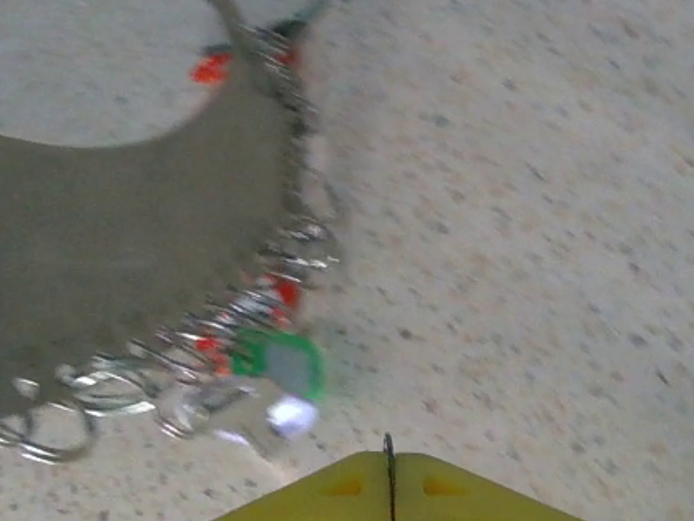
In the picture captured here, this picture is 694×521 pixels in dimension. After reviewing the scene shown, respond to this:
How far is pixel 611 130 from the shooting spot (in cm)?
19.7

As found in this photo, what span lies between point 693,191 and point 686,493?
0.275ft

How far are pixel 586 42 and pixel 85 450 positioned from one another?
0.782ft

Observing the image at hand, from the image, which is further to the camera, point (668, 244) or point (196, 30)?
point (196, 30)

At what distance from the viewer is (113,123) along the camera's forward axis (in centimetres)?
29.8

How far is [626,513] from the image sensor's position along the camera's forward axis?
6.80 inches

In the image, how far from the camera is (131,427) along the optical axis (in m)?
0.254

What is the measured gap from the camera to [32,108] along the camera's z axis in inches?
12.84

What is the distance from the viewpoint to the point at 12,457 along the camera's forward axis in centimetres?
27.8

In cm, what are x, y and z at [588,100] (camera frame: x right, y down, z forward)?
(7.7, -5.1, 20.2)

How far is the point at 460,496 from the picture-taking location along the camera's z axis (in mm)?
76

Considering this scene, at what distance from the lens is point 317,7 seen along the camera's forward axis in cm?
26.0

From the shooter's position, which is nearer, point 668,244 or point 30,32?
point 668,244

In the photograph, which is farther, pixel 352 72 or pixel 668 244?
pixel 352 72

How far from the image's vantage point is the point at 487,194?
8.28 inches

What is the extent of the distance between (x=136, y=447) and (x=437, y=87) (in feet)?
0.571

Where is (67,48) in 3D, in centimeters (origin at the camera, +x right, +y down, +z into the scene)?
(-13.8, -10.5, 32.5)

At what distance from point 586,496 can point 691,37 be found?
0.141m

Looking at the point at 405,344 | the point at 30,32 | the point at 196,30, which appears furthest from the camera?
the point at 30,32

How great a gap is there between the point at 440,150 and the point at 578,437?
10.2cm

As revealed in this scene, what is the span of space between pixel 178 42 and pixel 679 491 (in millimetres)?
259

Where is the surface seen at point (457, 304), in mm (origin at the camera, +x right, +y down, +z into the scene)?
(35, 14, 207)

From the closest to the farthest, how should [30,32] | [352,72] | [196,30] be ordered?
[352,72]
[196,30]
[30,32]
